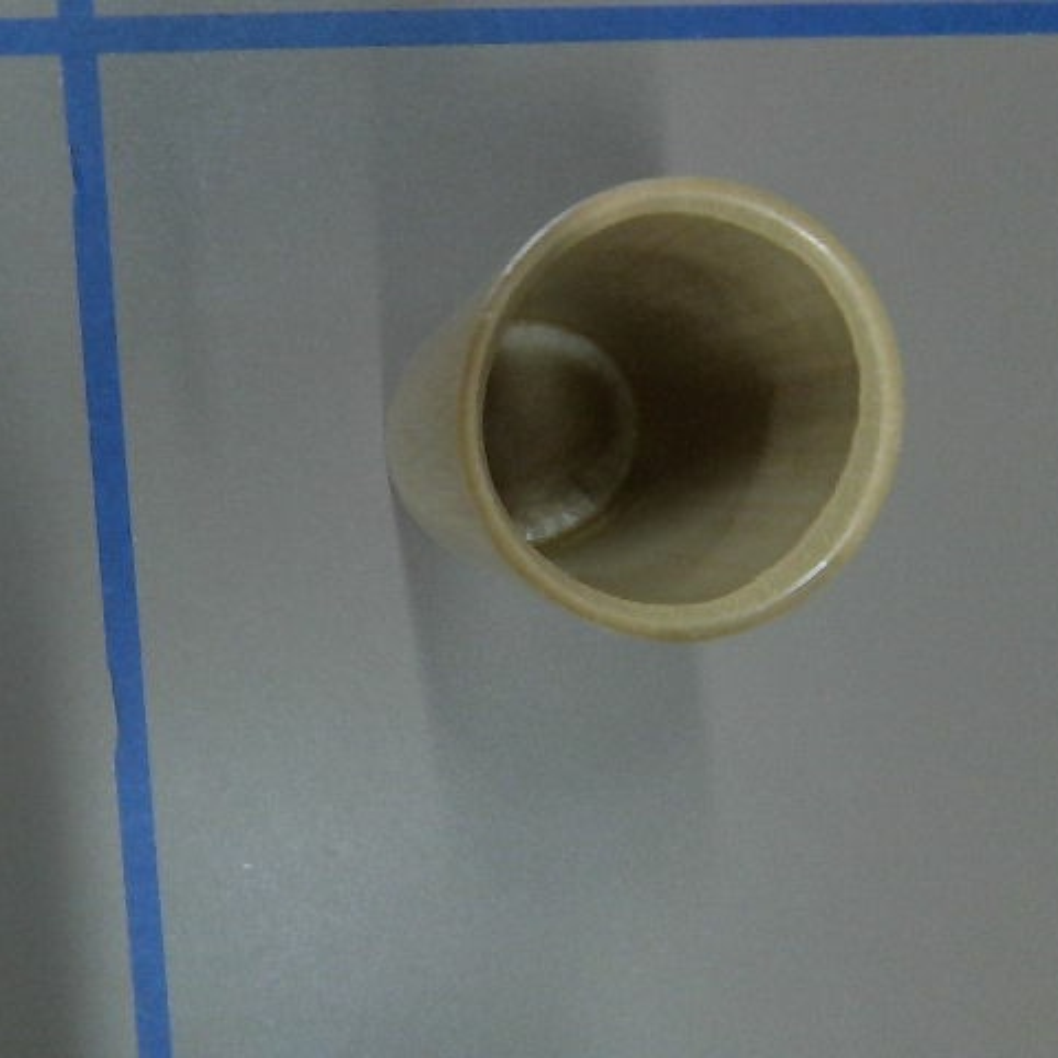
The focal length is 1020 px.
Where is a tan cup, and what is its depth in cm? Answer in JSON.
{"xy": [673, 406], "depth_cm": 28.0}
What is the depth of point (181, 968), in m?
0.312
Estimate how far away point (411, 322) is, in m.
0.304
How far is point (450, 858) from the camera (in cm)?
31.7
